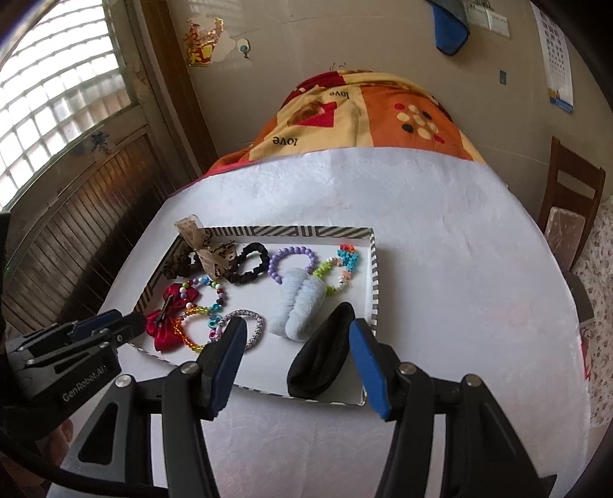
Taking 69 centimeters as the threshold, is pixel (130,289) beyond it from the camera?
Nope.
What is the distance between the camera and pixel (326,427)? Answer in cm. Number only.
19.1
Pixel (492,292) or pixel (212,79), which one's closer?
pixel (492,292)
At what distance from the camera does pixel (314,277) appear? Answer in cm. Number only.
26.9
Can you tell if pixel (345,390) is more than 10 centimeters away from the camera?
Yep.
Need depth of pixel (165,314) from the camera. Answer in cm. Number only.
29.6
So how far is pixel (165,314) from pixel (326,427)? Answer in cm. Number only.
25.9
